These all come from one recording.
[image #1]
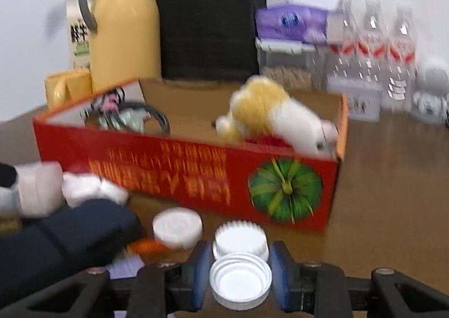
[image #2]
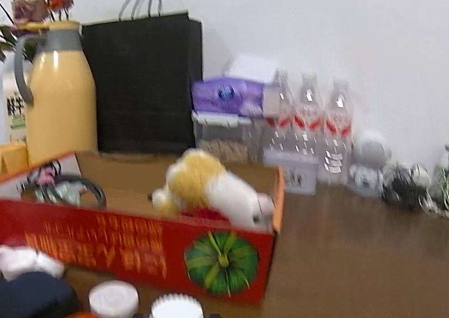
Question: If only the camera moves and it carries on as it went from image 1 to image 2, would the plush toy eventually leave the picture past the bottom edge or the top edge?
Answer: the bottom edge

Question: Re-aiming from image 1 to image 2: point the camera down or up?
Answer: up

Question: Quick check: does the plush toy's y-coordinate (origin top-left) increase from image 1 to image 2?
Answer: yes

